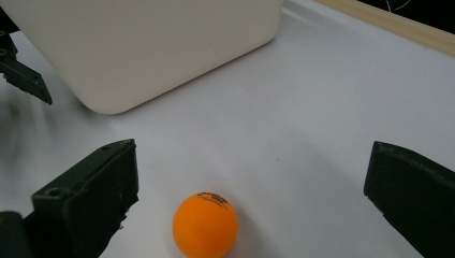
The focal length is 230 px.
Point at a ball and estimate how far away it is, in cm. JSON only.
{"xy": [205, 225], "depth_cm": 13.1}
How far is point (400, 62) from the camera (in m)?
0.260
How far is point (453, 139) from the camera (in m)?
0.192
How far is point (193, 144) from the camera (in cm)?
21.0
